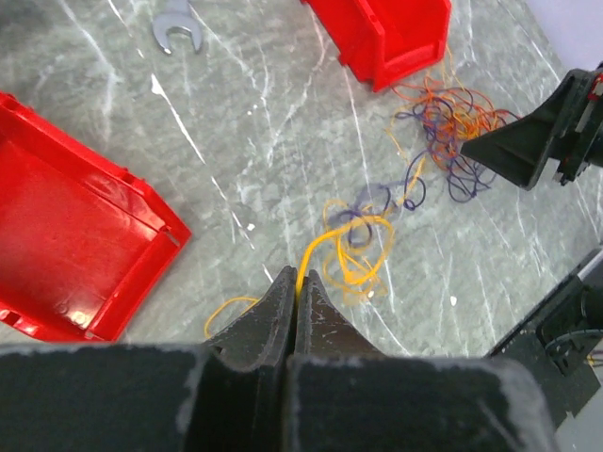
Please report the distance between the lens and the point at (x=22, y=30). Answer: 37.1 cm
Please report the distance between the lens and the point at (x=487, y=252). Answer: 49.0 cm
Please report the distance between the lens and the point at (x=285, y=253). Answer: 40.3 cm
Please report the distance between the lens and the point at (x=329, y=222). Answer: 42.7 cm
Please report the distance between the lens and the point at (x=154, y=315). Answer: 35.1 cm
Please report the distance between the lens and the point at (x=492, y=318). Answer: 46.9 cm
